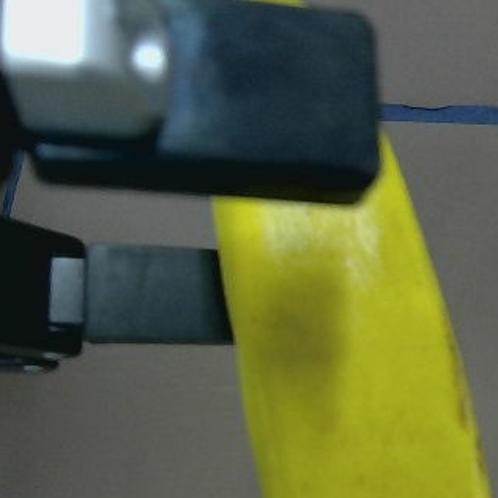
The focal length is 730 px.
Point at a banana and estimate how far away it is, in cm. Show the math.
Location: (358, 405)
Endpoints: (258, 462), (472, 419)
Span in pixels = sqrt((472 - 258)^2 + (462 - 419)^2) = 218 px
Physical span ≈ 3.8 cm
Depth = focal length * physical span / span in pixels = 730 * 3.8 / 218 = 12.7 cm
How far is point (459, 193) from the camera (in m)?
0.382
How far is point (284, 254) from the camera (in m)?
0.124
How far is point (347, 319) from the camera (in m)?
0.121
